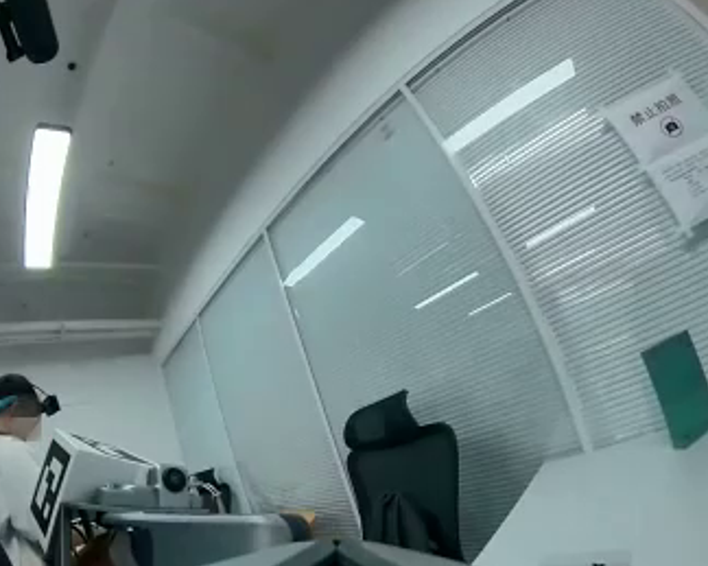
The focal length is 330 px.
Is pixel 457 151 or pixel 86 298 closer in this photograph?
pixel 457 151

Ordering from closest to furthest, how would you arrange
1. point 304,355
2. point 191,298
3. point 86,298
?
point 304,355 < point 191,298 < point 86,298

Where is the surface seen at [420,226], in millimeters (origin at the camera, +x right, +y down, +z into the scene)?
(277, -243, 1416)

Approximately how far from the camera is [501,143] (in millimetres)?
1230

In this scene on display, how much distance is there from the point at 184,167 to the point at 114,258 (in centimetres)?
136.8

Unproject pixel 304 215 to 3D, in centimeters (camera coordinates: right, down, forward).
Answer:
(-27.2, -38.5, 190.0)

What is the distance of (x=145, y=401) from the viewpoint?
3.055 meters

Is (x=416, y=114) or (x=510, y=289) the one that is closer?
(x=510, y=289)

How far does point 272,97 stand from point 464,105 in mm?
1453

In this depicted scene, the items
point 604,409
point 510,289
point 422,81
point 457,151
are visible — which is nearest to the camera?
point 604,409

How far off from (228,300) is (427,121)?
175.2 cm

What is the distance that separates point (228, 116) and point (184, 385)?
241.7cm

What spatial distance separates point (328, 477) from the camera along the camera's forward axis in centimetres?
155.8

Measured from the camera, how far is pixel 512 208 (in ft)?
3.843

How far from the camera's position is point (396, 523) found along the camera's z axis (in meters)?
0.825

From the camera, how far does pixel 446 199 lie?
1.350 m

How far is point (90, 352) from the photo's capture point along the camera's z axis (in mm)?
3013

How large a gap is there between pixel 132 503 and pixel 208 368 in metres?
2.666

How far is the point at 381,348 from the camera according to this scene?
1464 millimetres

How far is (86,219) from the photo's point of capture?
2711 millimetres

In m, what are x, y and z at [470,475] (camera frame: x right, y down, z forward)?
(0.472, 0.725, 1.092)

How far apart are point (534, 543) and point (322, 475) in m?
1.385

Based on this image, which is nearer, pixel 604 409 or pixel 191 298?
pixel 604 409
